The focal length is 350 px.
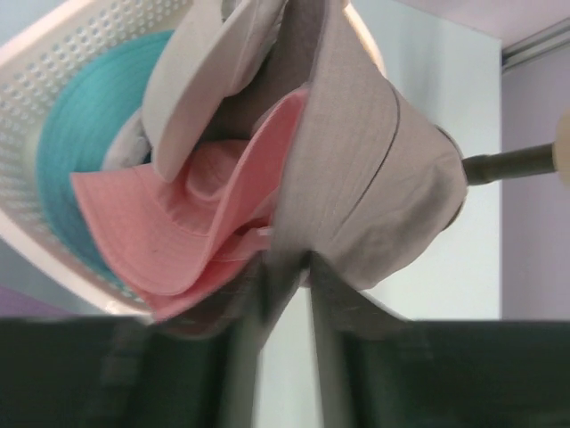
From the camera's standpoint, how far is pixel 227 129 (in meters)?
0.291

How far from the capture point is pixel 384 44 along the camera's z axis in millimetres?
474

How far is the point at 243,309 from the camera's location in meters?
0.086

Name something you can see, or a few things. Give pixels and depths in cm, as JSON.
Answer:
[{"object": "pink hat", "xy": [170, 232], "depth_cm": 27.9}, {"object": "white cap", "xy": [356, 178], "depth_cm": 15.7}]

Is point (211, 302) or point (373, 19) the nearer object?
point (211, 302)

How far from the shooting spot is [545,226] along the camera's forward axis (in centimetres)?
54.7

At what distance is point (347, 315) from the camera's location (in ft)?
0.264

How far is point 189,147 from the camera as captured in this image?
0.849 feet

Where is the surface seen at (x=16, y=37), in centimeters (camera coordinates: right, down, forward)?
(-18.9, -12.4, 24.0)

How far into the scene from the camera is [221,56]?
210 mm

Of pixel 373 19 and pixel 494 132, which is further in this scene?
pixel 494 132

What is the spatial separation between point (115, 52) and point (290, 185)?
0.870ft

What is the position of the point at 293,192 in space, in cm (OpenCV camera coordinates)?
(0.2, -0.9, 13.2)

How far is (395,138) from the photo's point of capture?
16.5cm

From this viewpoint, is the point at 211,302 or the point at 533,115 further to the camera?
the point at 533,115

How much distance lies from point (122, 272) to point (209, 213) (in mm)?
79

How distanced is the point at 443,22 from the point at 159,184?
48.7 cm
